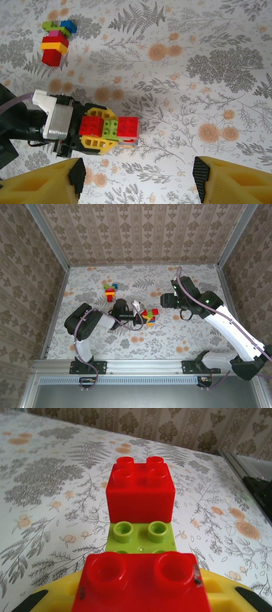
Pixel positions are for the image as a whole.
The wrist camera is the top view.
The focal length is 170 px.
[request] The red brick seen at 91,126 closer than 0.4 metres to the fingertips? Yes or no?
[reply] Yes
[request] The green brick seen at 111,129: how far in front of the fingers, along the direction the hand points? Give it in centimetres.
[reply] 16.5 centimetres
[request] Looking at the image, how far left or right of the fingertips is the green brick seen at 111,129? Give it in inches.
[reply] 1.7 inches left
